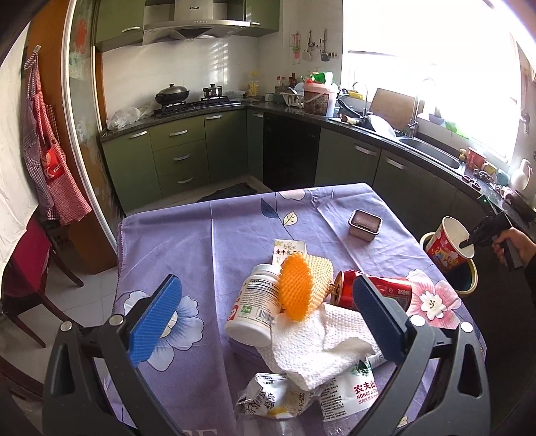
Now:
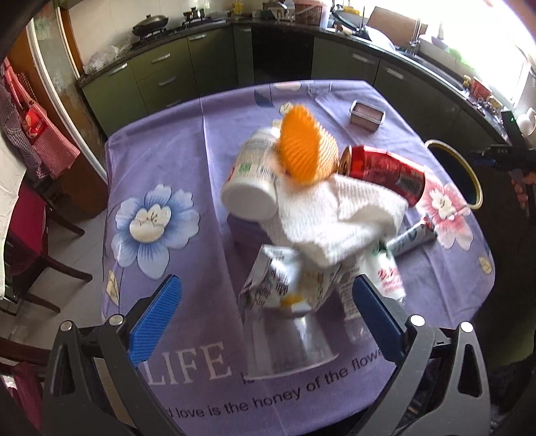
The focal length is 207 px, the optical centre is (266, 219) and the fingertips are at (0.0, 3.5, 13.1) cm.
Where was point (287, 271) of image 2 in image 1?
[274, 392]
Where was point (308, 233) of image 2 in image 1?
[295, 362]
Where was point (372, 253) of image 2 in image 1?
[350, 373]
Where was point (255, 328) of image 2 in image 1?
[246, 425]
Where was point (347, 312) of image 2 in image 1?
[325, 416]
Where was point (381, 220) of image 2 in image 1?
[360, 348]
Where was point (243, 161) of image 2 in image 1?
[245, 302]
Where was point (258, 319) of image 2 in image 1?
[249, 419]
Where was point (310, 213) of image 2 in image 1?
[299, 344]
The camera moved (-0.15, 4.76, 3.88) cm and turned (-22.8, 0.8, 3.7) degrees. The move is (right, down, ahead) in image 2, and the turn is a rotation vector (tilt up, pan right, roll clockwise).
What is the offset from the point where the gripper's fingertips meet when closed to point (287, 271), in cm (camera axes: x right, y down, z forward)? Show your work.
Match in image 1: (274, 392)
Lens distortion: too large to triangulate
Depth: about 13.2 cm
Right of the camera = (x - centre x) * depth / focal length = (287 - 266) * 13.2 / 207 = 1.3 cm
Down from the camera = (y - centre y) * depth / focal length = (271 - 219) * 13.2 / 207 = 3.3 cm
From the fingertips = (right, down, depth) - fingertips = (1.3, 3.3, 13.2) - (0.0, 3.5, 13.1) = (1.3, -0.2, 0.1) cm
Between the fingers? yes
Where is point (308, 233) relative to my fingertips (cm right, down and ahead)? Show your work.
Match in image 1: (295, 362)
Lens distortion: too large to triangulate
Depth: about 15.0 cm
Right of the camera = (x - centre x) * depth / focal length = (308 - 266) * 15.0 / 207 = 3.0 cm
Down from the camera = (y - centre y) * depth / focal length = (233 - 219) * 15.0 / 207 = 1.0 cm
From the fingertips = (right, down, depth) - fingertips = (3.0, 1.0, 15.0) - (0.0, 3.5, 13.1) = (3.0, -2.5, 1.9) cm
Between the fingers? no
